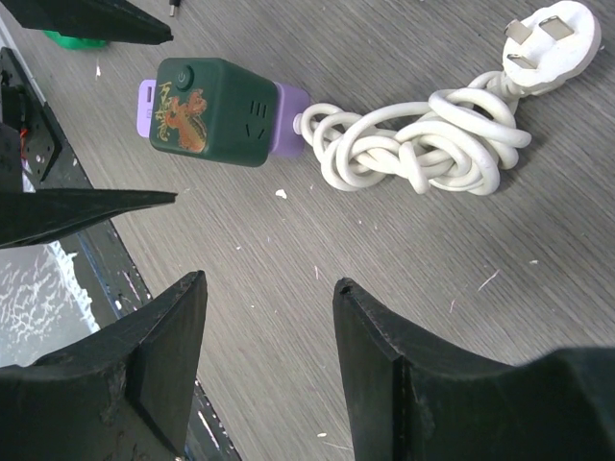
Which of the plug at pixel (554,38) or the purple socket strip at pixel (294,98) would come nearer the other if slid rightward in the camera's view? The purple socket strip
If someone denied that the plug is farther from the camera than the purple socket strip, would they be wrong or right? Right
Sweeping across the image from its right edge, which of the plug or the purple socket strip would the gripper draw level with first? The plug
Suppose a depth-based mist overlay is applied to the picture. Which of the plug or the purple socket strip would be hidden less by the mist? The plug
